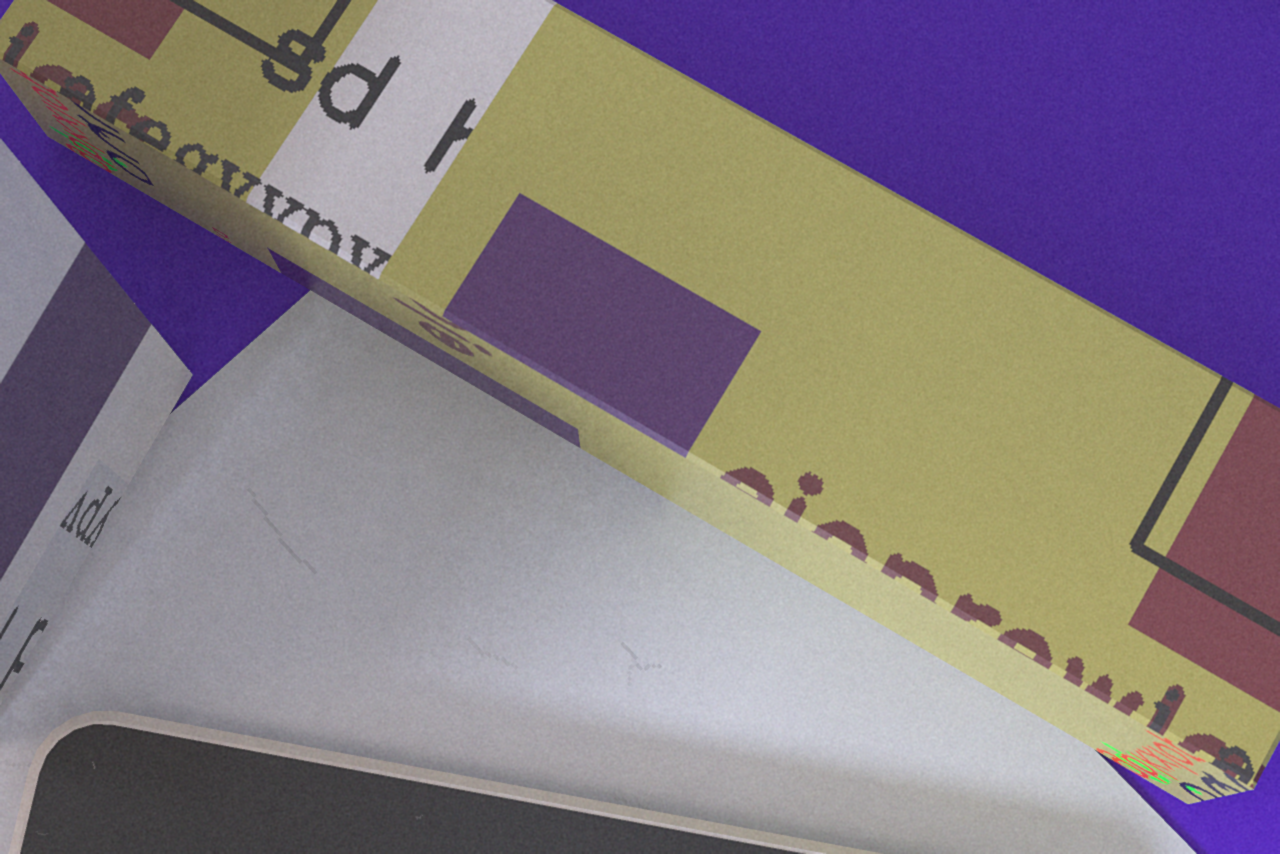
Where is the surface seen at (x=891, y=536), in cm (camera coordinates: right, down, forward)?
(3.2, 1.4, 29.0)

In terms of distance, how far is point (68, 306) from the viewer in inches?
10.71

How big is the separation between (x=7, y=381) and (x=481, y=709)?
0.292ft

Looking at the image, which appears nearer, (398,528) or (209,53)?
(209,53)

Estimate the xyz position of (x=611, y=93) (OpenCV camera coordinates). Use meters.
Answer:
(-0.004, -0.045, 0.303)

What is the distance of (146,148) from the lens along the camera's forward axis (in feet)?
1.00

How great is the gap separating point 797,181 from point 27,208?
10.3 centimetres

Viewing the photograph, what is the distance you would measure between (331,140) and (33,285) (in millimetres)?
56

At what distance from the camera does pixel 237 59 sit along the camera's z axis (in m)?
0.30

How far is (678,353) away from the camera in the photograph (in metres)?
0.29

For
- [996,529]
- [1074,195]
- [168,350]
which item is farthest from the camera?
[1074,195]

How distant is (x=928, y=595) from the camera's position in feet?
0.95

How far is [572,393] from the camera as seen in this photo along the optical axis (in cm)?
29.6

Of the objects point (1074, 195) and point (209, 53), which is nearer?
point (209, 53)

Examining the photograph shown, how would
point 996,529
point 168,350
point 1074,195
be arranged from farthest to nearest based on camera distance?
point 1074,195 > point 168,350 > point 996,529

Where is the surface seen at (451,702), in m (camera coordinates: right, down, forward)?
(-0.027, 0.039, 0.321)

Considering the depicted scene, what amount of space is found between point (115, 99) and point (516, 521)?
8.2 cm

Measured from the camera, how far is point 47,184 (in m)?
0.34

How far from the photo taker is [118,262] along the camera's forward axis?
33.6 cm

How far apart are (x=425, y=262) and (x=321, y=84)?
0.03 m

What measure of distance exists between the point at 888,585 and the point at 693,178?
0.196 ft

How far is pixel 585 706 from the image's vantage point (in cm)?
32.1
